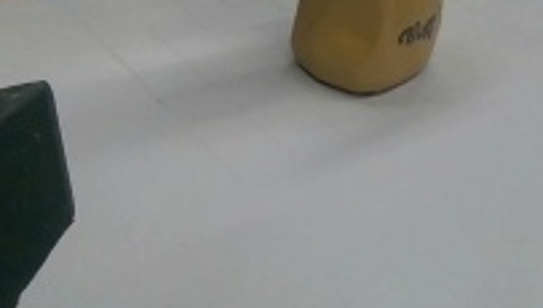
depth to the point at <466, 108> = 11.7 in
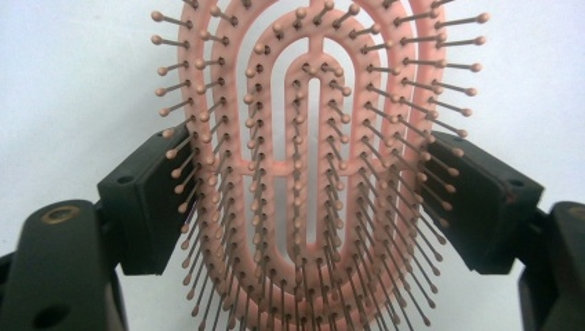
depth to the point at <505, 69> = 6.4 in
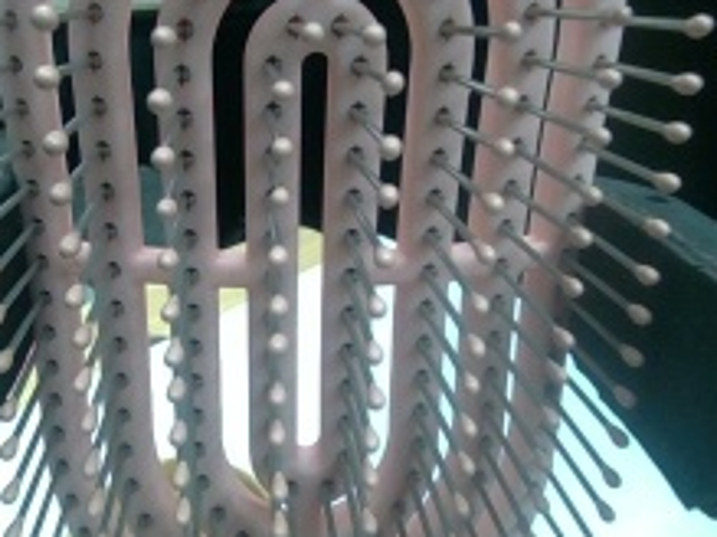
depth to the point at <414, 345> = 4.3 in
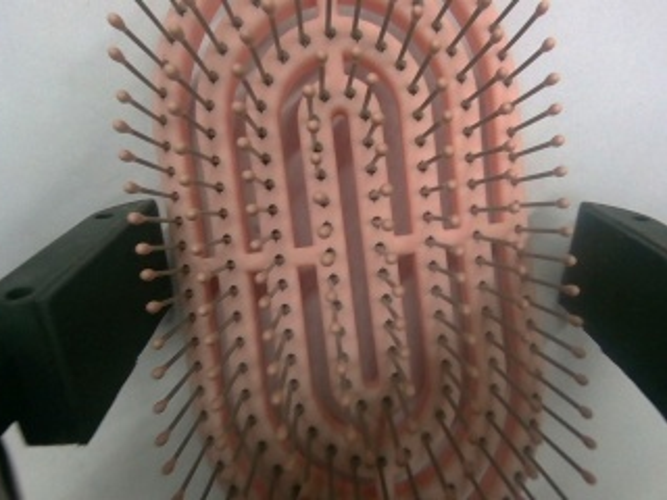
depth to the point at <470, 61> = 3.1 in
